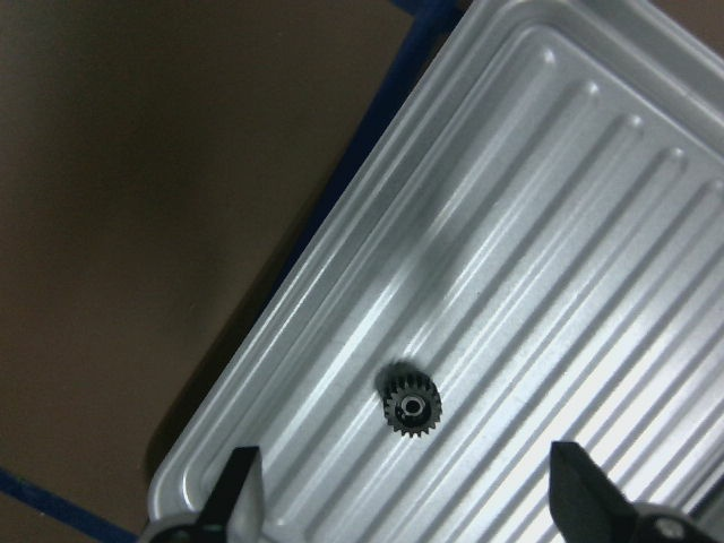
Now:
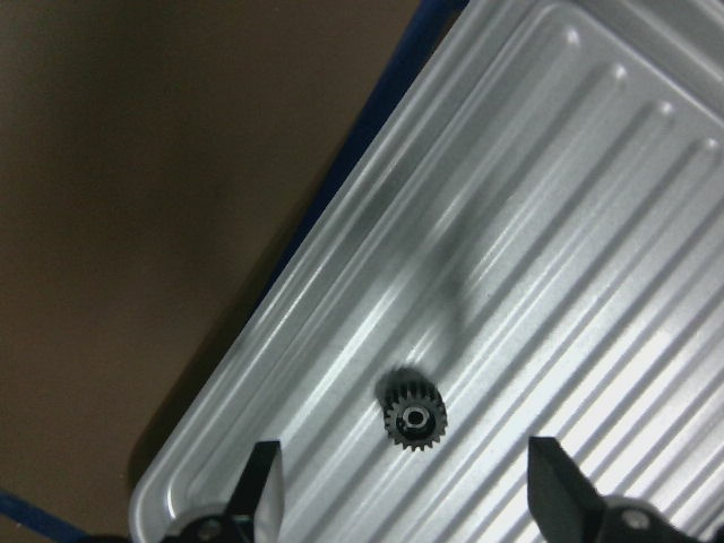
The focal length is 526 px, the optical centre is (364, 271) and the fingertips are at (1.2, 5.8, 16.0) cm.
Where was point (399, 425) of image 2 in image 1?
[398, 413]
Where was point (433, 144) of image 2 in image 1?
[425, 155]
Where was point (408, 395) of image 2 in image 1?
[406, 386]
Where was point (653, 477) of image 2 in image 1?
[634, 459]
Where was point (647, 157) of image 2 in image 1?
[620, 165]
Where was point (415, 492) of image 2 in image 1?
[414, 476]
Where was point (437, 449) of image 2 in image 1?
[433, 436]
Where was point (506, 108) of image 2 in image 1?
[490, 121]
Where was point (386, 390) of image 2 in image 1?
[385, 382]
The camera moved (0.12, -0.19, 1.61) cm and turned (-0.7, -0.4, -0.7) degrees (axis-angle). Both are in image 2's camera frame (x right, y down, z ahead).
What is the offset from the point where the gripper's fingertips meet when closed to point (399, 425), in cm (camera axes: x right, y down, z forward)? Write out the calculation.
Same point in image 1: (398, 413)
Lens distortion: small
With the camera's turn undone = (398, 413) rotated by (0.7, 0.4, 0.7) degrees = (400, 407)
Shift in y = 407 − 425 = -18 px
Pixels from centre = 407 − 271 = 136 px
Depth = (focal length × move down − pixels from centre × move ahead) / shift = (526 × (-0.19) − 136 × 1.61) / (-18) = (-99.94 − 218.96) / (-18) = -318.9 / (-18) = 17.7 cm
Right of the camera = (x − centre x) × depth / focal length = (399 − 364) × 17.7 / 526 = 1.2 cm
Down from the camera = (y − centre y) × depth / focal length = (425 − 271) × 17.7 / 526 = 5.2 cm
Offset = (right, down, depth) − fingertips = (1.2, 5.2, 17.7) − (1.2, 5.8, 16.0) = (0.0, -0.6, 1.7) cm
Would the fingertips close on that exact spot? no
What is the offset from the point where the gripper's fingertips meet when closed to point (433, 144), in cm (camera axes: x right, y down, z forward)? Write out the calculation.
Same point in image 1: (425, 155)
Lens distortion: small
With the camera's turn undone = (425, 155) rotated by (0.7, 0.4, 0.7) degrees = (430, 149)
Shift in y = 149 − 144 = 5 px, too small to triangulate
Depth by eye ≈ 17.3 cm
Right of the camera = (x − centre x) × depth / focal length = (433 − 364) × 17.3 / 526 = 2.3 cm
Down from the camera = (y − centre y) × depth / focal length = (144 − 271) × 17.3 / 526 = -4.2 cm
Offset = (right, down, depth) − fingertips = (2.3, -4.2, 17.3) − (1.2, 5.8, 16.0) = (1.1, -10.0, 1.3) cm
Would the fingertips close on that exact spot? no
